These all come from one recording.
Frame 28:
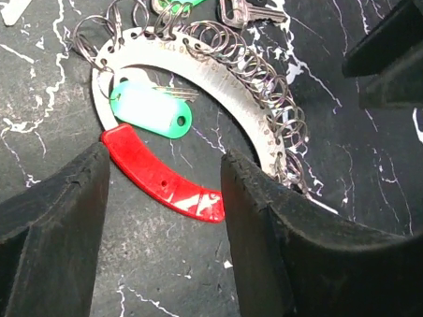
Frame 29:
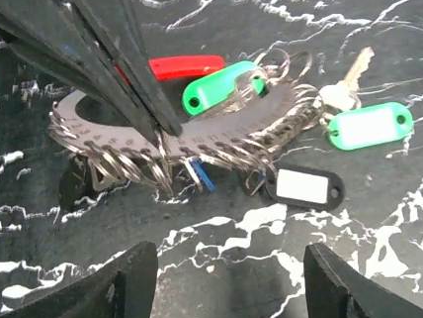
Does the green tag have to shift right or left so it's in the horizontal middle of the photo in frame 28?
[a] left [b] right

b

